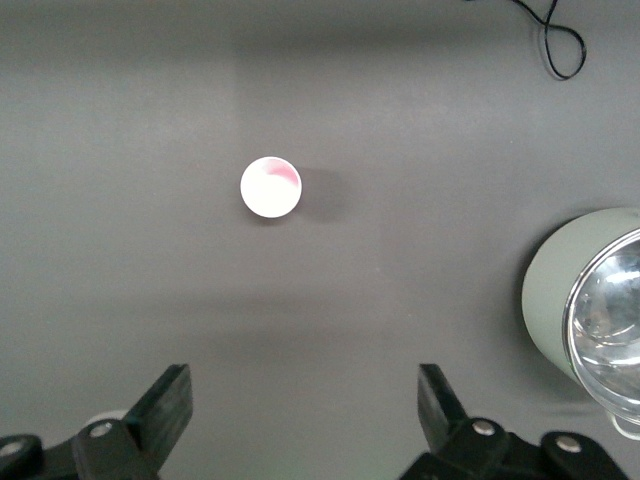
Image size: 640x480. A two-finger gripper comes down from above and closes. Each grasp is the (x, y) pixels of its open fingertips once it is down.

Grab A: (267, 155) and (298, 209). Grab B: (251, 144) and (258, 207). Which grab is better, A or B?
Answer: A

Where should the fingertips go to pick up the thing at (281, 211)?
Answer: [[272, 155], [289, 215]]

